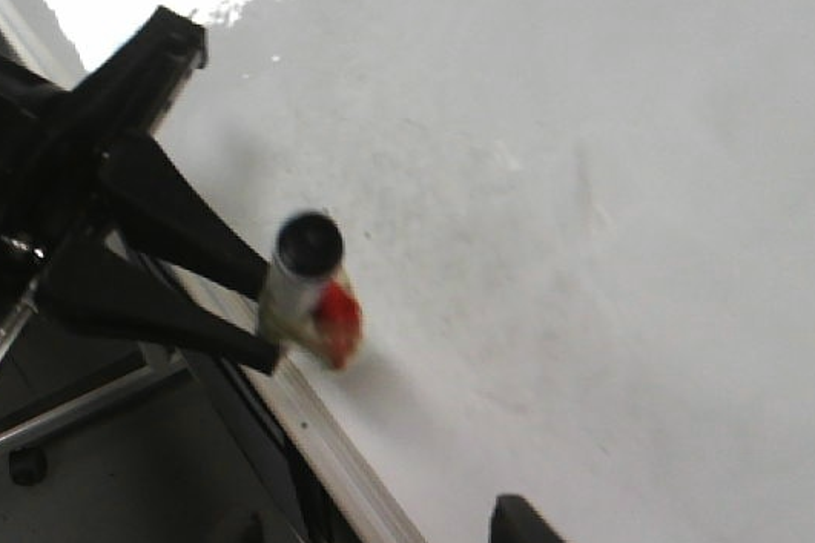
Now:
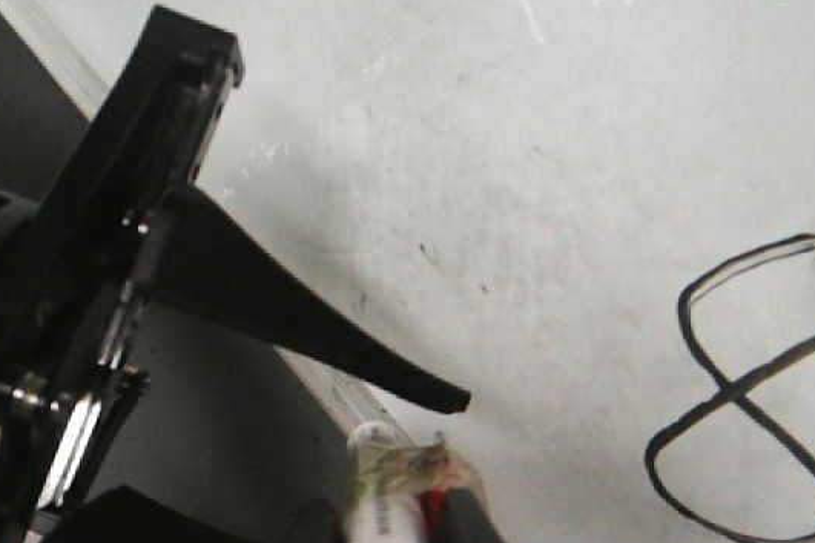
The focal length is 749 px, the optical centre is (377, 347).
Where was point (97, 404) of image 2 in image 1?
moved
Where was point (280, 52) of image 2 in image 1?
[239, 80]
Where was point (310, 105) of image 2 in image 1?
[257, 114]
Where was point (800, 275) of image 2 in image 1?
[572, 184]
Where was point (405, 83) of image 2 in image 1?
[323, 87]
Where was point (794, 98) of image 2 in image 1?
[566, 60]
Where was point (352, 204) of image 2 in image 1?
[278, 185]
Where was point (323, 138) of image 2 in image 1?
[263, 138]
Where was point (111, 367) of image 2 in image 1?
moved
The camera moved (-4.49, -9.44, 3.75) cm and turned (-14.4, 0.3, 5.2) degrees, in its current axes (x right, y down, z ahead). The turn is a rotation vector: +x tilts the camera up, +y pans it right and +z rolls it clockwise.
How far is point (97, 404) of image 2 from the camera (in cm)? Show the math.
In image 1: it moved, so can't triangulate
Depth by eye ~ 16.5 cm
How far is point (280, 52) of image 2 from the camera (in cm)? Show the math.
In image 1: (239, 80)
Lens distortion: small
Corrected for the turn = (239, 80) rotated by (14.4, -0.3, -5.2) degrees = (180, -142)
Parallax in y = -142 - 52 = -194 px
Pixels from centre = -142 - 347 = -489 px
Depth = (focal length * move down - pixels from centre * move ahead) / parallax = (749 * (-9.44) - (-489) * 3.75) / (-194) = (-7070.56 - (-1833.75)) / (-194) = -5236.81 / (-194) = 27.0 cm
